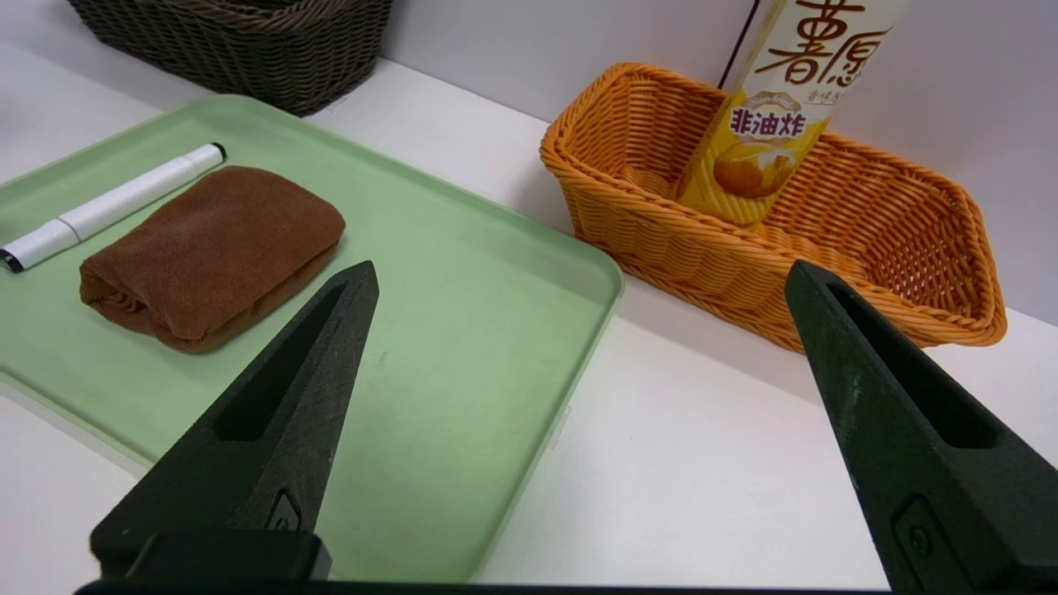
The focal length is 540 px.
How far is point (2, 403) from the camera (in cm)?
26.4
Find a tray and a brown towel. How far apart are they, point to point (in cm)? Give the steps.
Tray: at (501, 292), depth ≈ 36.5 cm
Brown towel: at (229, 249), depth ≈ 28.4 cm
Difference in the image plane ≈ 14.2 cm
Depth difference = 36.5 − 28.4 = 8.1 cm
Straight-line distance = √(difference in the image plane² + depth difference²) = √(14.2² + 8.1²) = 16.3 cm
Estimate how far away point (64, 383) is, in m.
0.274
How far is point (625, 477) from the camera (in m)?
0.292
